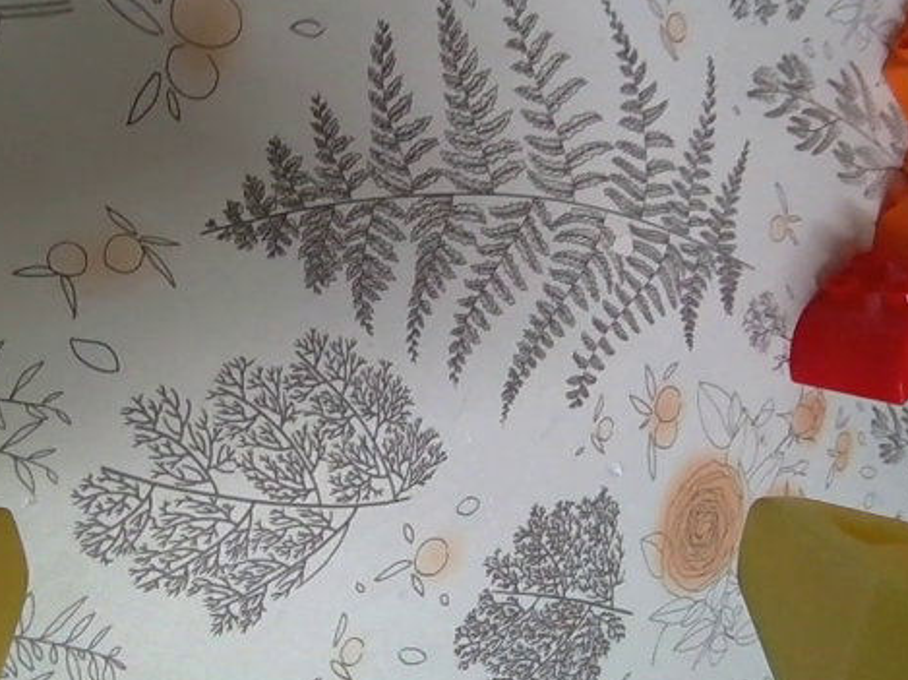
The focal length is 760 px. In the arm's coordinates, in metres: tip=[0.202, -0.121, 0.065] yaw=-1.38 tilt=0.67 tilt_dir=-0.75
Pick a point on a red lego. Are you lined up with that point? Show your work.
Red lego: pixel (887, 318)
Going straight down, the gripper lands at: (223, 430)
Gap right in the picture ≈ 0.192 m
Gap up in the picture ≈ 0.006 m
Picture right, in the arm's axes = (cos(yaw), sin(yaw)) = (cos(-1.38), sin(-1.38)) = (0.190, -0.982)
Picture up, in the arm's axes = (-sin(yaw), cos(yaw)) = (0.982, 0.190)
Move = gap right * picture right + gap up * picture up = 0.192 * (0.190, -0.982) + 0.006 * (0.982, 0.190) = (0.042, -0.187) m
Goal = tip + move = (0.202, -0.121) + (0.042, -0.187) = (0.244, -0.308) m
Length of the move = sqrt(0.042^2 + (-0.187)^2) = 0.192 m
Lined up (within 0.02 m)? 0.192 >= 0.02, so no
